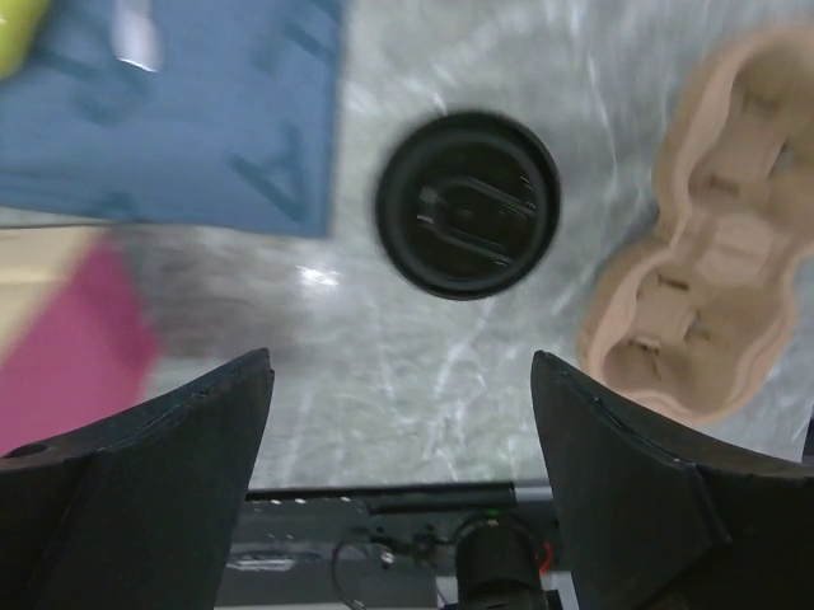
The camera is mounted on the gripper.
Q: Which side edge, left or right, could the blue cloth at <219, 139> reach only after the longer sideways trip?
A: right
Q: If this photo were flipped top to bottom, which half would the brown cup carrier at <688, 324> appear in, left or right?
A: right
